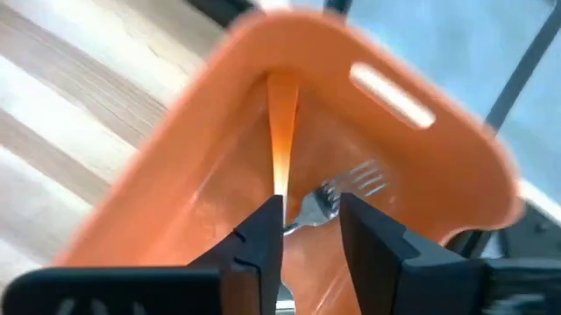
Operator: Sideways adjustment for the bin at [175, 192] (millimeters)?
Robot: left: 73 millimetres
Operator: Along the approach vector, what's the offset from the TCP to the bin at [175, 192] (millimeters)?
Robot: approx. 48 millimetres
